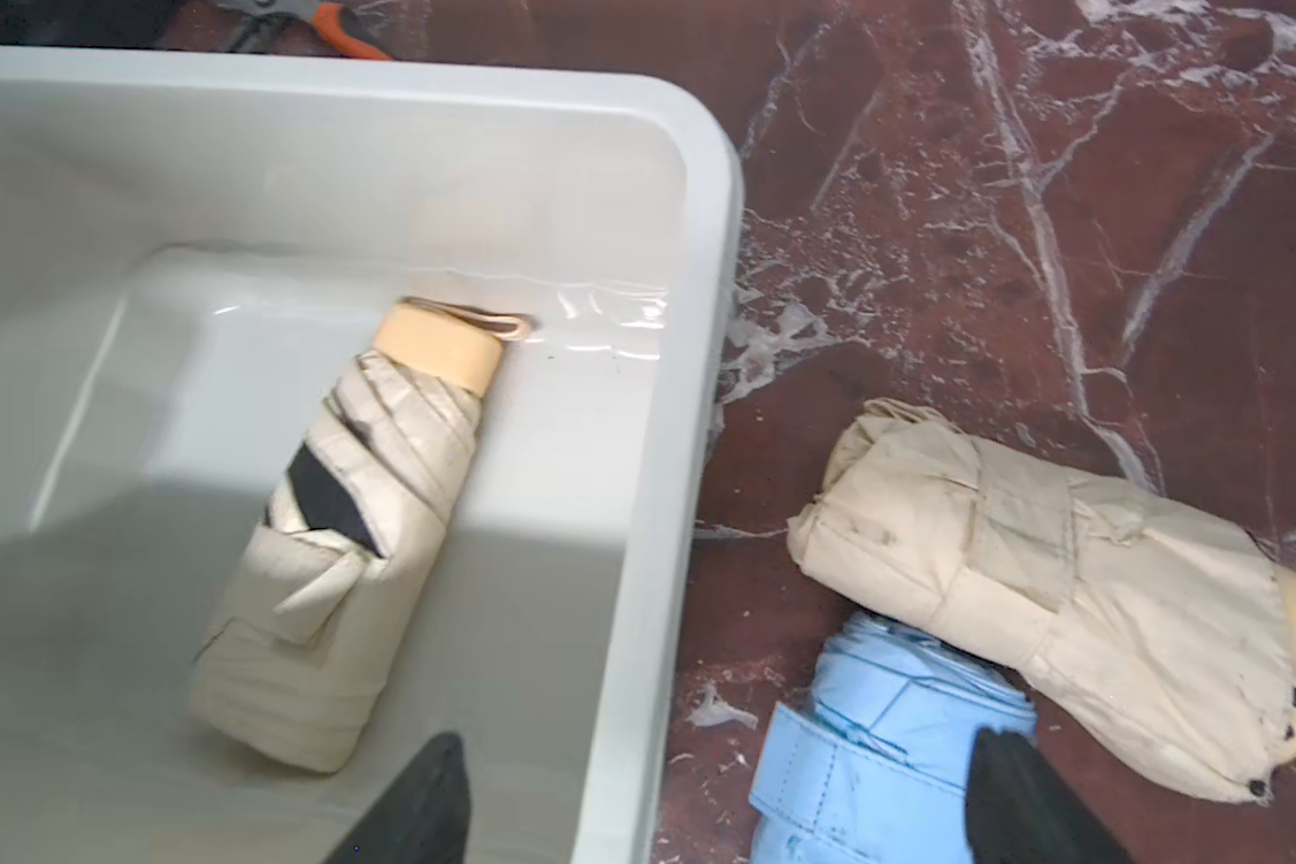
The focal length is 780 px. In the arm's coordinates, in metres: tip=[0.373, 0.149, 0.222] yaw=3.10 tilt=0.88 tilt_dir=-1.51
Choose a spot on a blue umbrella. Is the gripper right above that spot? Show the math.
Blue umbrella: at (856, 843)
Spot straight below the gripper: (787, 721)
Gap right in the picture ≈ 0.020 m
Gap up in the picture ≈ -0.031 m
Picture right, in the arm's axes = (cos(yaw), sin(yaw)) = (cos(3.10), sin(3.10)) = (-0.999, 0.042)
Picture up, in the arm's axes = (-sin(yaw), cos(yaw)) = (-0.042, -0.999)
Move = gap right × picture right + gap up × picture up = 0.020 × (-0.999, 0.042) + (-0.031) × (-0.042, -0.999) = (-0.019, 0.032) m
New position = tip + move = (0.373, 0.149) + (-0.019, 0.032) = (0.354, 0.181) m
Length of the move = √((-0.019)² + 0.032²) = 0.037 m
Lined up (within 0.02 m)? 0.037 ≥ 0.02, so no
